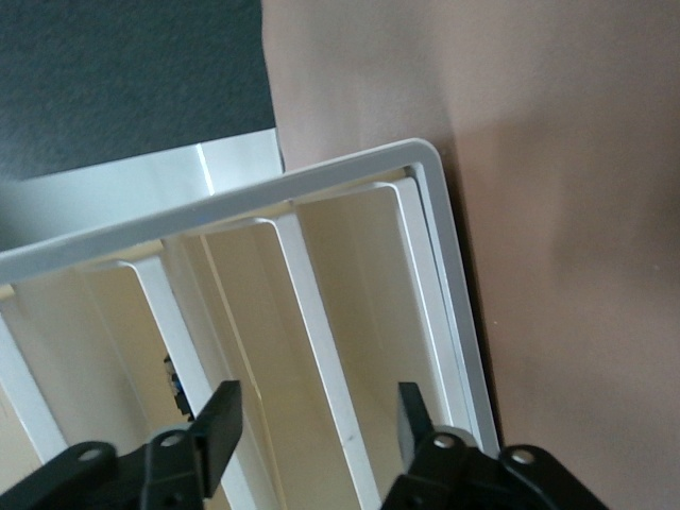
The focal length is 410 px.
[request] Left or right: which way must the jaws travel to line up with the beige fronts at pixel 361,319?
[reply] right
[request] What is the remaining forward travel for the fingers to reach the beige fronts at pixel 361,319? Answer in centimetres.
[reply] 9.3 cm
